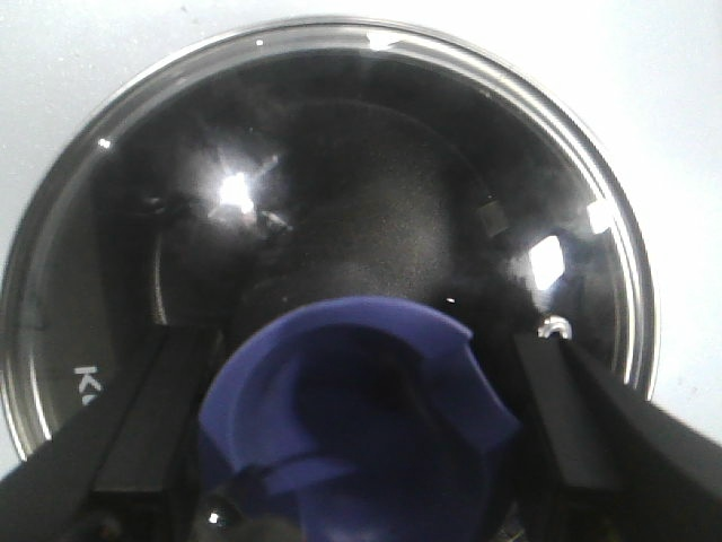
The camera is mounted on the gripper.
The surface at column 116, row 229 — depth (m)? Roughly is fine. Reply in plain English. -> The surface at column 116, row 229 sits 0.17m from the camera.
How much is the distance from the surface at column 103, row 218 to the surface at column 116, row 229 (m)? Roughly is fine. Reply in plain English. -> The 3D distance between the surface at column 103, row 218 and the surface at column 116, row 229 comes to 0.01m.
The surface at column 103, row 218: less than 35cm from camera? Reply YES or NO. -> YES
